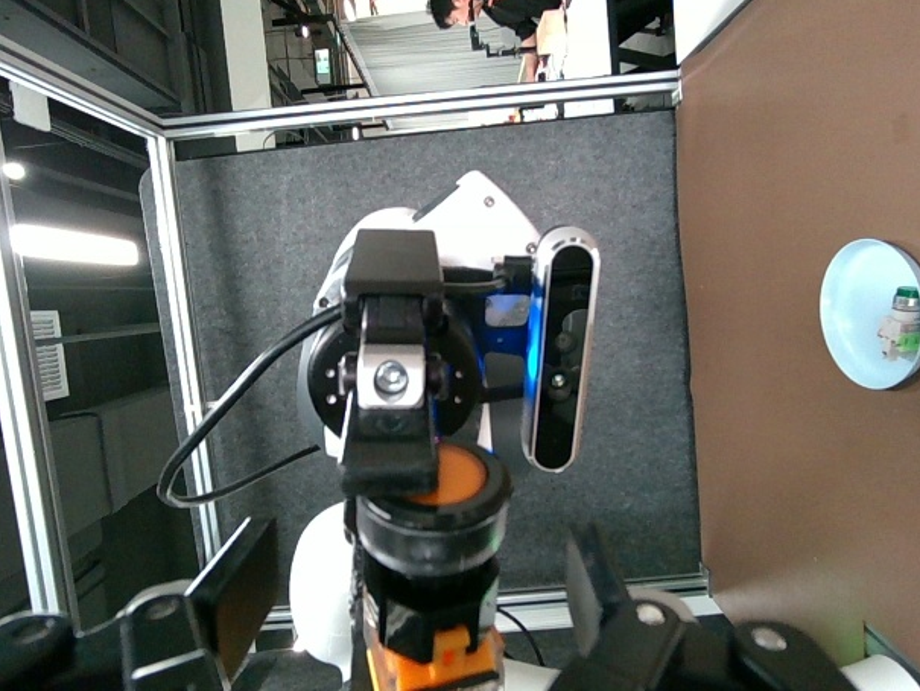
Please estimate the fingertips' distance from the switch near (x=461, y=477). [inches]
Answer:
1.1 in.
